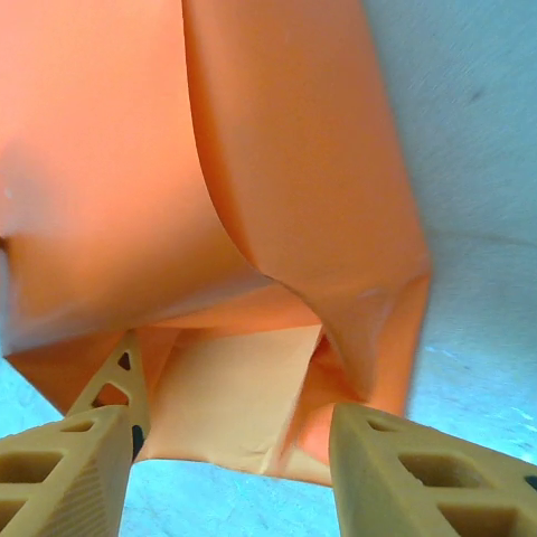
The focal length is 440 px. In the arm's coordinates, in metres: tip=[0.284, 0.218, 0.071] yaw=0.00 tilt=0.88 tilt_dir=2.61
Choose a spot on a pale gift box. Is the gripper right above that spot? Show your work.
Pale gift box: at (232, 386)
Going straight down, the gripper lands at: (344, 379)
Gap right in the image ≈ -0.062 m
Gap up in the image ≈ -0.021 m
Image right, in the arm's axes = (cos(yaw), sin(yaw)) = (cos(0.00), sin(0.00)) = (1.000, 0.000)
Image up, in the arm's axes = (-sin(yaw), cos(yaw)) = (0.000, 1.000)
Move = gap right × image right + gap up × image up = -0.062 × (1.000, 0.000) + (-0.021) × (0.000, 1.000) = (-0.062, -0.021) m
Goal = tip + move = (0.284, 0.218) + (-0.062, -0.021) = (0.222, 0.197) m
Length of the move = √((-0.062)² + (-0.021)²) = 0.065 m
Lined up (within 0.02 m)? 0.065 ≥ 0.02, so no
